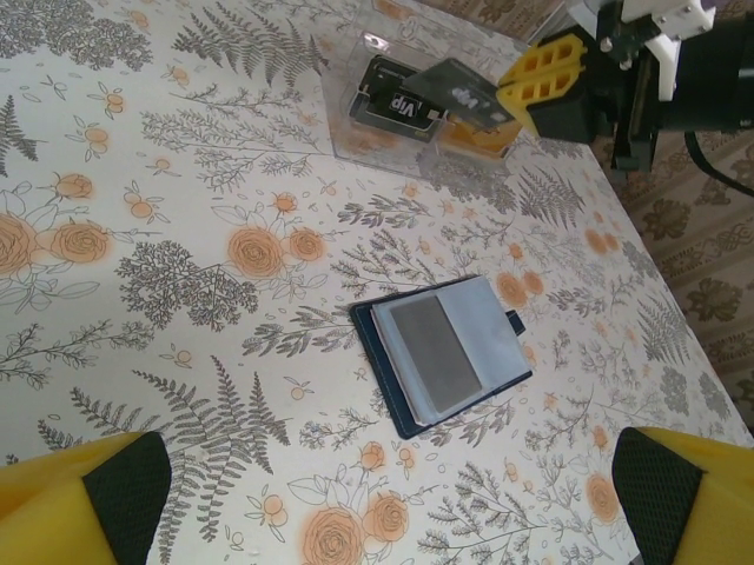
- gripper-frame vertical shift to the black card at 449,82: 2.3 inches up
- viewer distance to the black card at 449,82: 12.5 inches
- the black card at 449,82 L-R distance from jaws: 1.8 inches right
